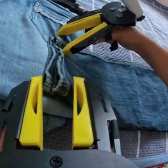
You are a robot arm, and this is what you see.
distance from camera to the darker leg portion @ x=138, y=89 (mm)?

401 millimeters

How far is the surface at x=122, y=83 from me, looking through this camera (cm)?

38.2 centimeters

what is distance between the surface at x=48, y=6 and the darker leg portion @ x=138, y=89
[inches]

17.5 inches

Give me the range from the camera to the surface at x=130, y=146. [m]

0.293 meters

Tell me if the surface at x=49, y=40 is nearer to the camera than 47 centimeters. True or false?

true

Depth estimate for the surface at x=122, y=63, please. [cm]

42.7 centimeters

